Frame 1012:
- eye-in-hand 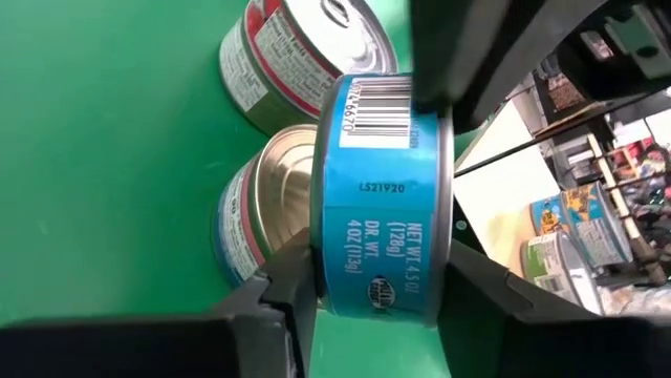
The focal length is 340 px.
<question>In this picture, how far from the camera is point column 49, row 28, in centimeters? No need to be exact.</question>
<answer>14</answer>
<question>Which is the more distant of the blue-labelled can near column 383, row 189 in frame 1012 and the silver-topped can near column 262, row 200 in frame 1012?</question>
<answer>silver-topped can</answer>
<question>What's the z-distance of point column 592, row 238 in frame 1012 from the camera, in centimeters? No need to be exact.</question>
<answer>33</answer>
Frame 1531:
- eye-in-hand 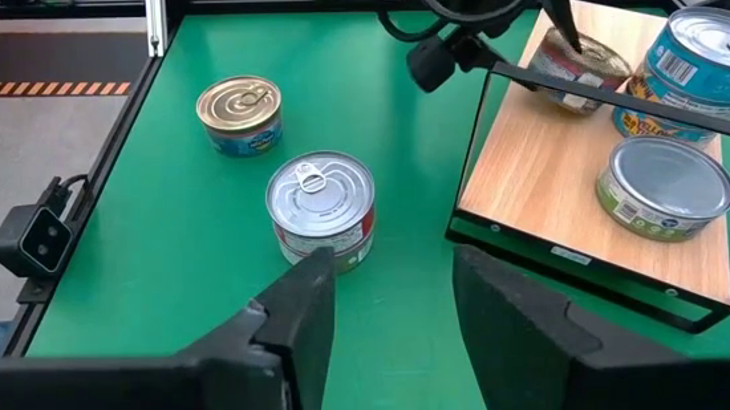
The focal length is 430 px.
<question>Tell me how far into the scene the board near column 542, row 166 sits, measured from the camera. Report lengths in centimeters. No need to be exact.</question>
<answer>38</answer>
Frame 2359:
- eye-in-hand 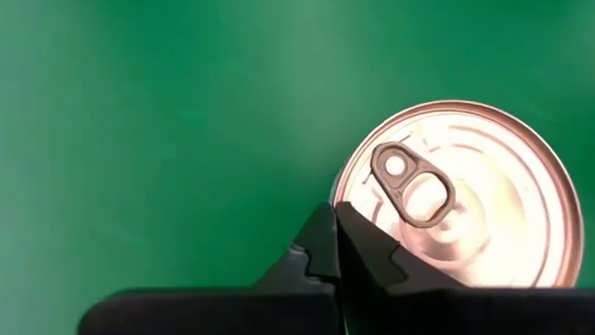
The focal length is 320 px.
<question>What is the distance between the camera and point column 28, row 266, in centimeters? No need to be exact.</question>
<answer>14</answer>
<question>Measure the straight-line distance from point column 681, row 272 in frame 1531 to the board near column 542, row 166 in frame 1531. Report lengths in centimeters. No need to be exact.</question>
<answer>13</answer>
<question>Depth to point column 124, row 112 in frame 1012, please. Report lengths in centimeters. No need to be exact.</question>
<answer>15</answer>
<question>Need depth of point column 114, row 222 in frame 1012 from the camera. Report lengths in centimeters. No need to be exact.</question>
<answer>13</answer>
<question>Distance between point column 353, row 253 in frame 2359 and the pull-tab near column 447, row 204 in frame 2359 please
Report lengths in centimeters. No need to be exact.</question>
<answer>7</answer>
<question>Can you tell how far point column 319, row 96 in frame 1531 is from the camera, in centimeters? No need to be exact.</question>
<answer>52</answer>
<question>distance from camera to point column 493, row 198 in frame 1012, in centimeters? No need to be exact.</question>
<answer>31</answer>
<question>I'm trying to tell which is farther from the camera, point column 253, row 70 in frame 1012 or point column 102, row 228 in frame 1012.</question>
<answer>point column 253, row 70 in frame 1012</answer>
